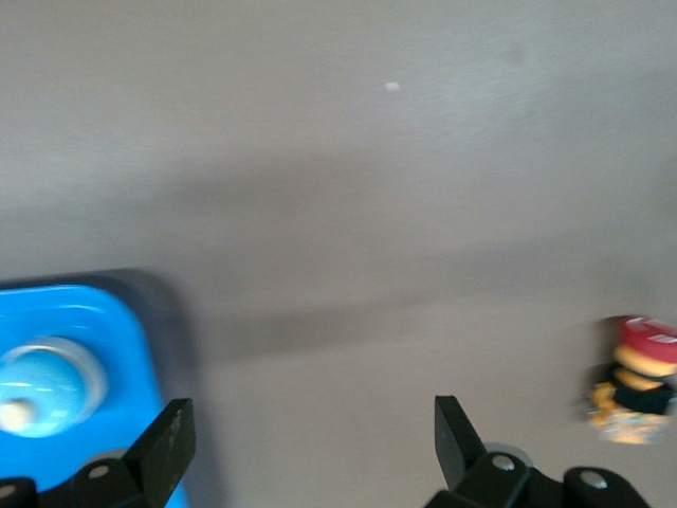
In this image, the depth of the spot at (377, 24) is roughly 22.2 cm.
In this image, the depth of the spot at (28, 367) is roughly 25.2 cm.
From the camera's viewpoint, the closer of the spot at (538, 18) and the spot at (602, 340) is the spot at (538, 18).
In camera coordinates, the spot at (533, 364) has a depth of 27.7 cm.
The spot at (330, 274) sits 26.2 cm from the camera.
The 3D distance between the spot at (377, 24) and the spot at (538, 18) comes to 8.8 cm.
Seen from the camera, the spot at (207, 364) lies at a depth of 28.1 cm.
